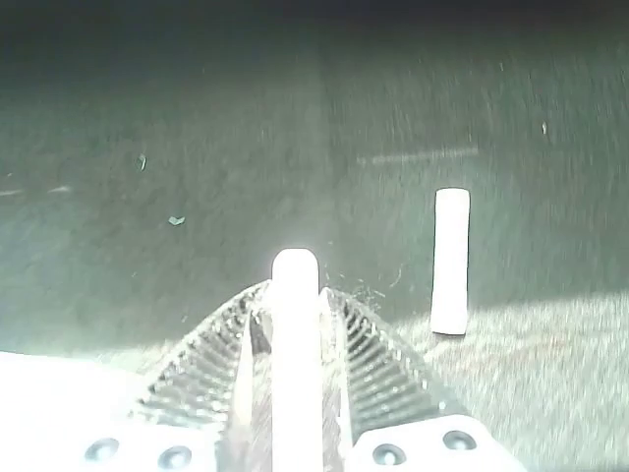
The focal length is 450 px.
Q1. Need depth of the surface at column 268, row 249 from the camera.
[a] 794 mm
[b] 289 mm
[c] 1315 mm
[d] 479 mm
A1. b

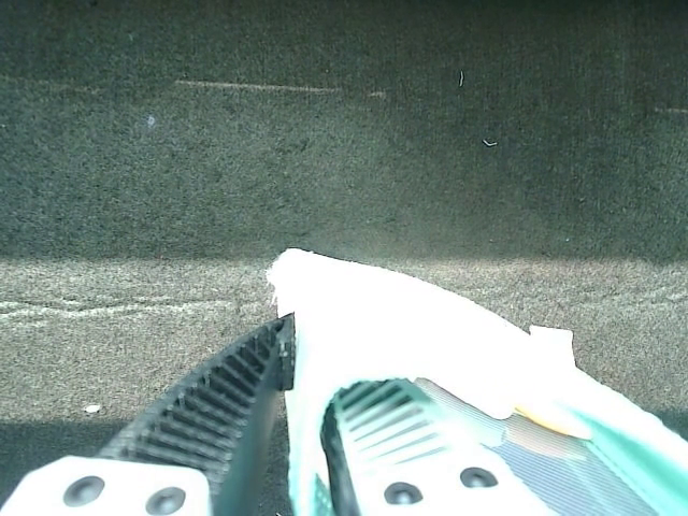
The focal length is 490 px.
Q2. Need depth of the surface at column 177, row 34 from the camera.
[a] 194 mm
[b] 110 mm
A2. a

